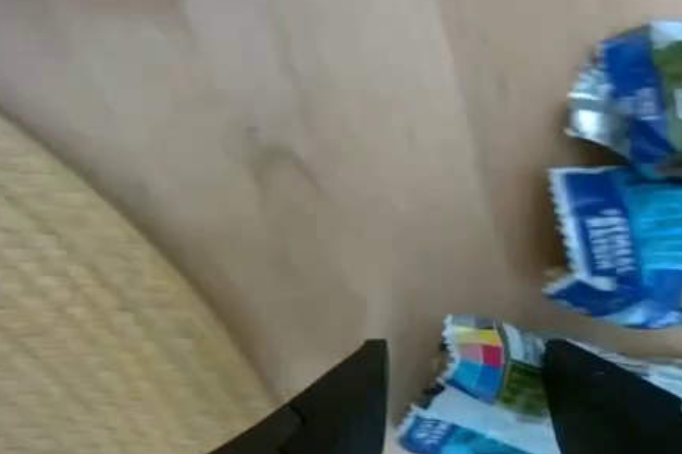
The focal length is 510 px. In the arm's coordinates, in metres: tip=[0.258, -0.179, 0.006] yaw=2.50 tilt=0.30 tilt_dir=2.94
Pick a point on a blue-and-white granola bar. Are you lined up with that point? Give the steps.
Blue-and-white granola bar: pixel (487, 376)
Going straight down, the gripper lands at: (467, 358)
Gap right in the image: about 0.001 m
Gap up in the image: about -0.002 m
Image right, in the arm's axes = (cos(yaw), sin(yaw)) = (cos(2.50), sin(2.50)) = (-0.801, 0.598)
Image up, in the arm's axes = (-sin(yaw), cos(yaw)) = (-0.598, -0.801)
Move = gap right * image right + gap up * image up = 0.001 * (-0.801, 0.598) + (-0.002) * (-0.598, -0.801) = (0.000, 0.002) m
Target = tip + move = (0.258, -0.179) + (0.000, 0.002) = (0.258, -0.177) m
Length of the move = sqrt(0.000^2 + 0.002^2) = 0.002 m
Lined up (within 0.02 m)? 0.002 < 0.02, so yes
